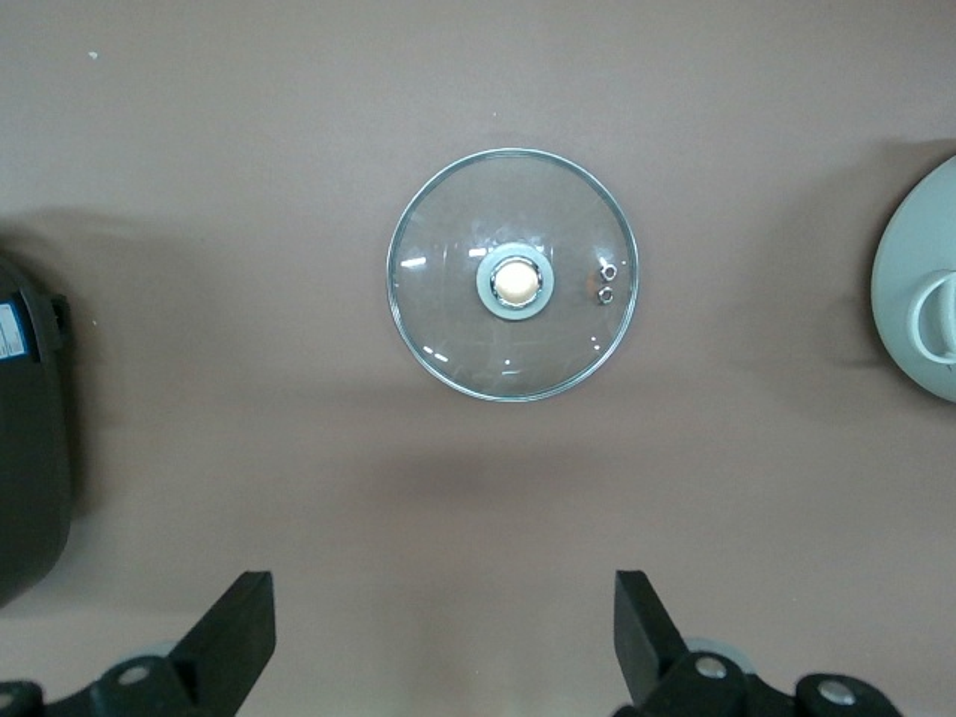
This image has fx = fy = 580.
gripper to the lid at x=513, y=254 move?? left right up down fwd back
Shift 3.8 centimetres to the right, 13.1 centimetres up and 38.7 centimetres forward.

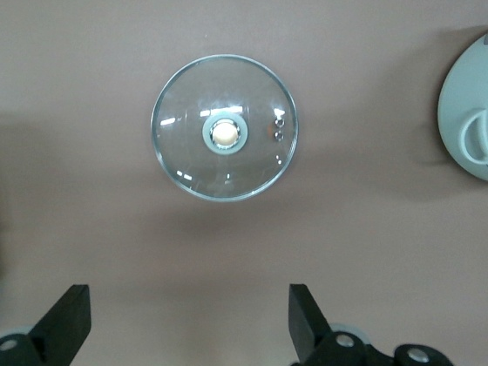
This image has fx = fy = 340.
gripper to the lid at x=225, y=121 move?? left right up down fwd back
Shift 3.1 centimetres to the right, 9.7 centimetres up and 38.3 centimetres forward.

